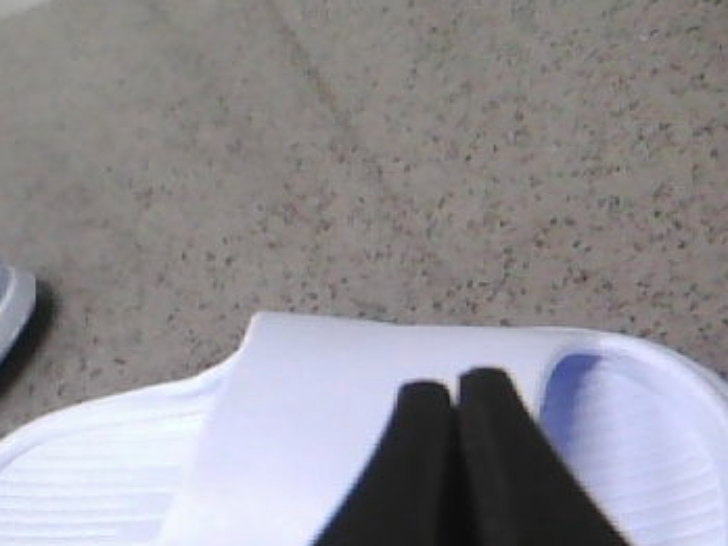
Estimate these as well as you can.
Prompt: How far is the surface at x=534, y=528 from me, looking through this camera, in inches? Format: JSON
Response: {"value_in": 3.2}

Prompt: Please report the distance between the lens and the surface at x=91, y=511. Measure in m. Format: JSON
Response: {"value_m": 0.301}

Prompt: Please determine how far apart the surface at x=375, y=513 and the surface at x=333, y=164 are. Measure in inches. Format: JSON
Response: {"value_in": 12.5}

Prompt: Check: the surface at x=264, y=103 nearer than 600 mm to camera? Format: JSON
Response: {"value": true}

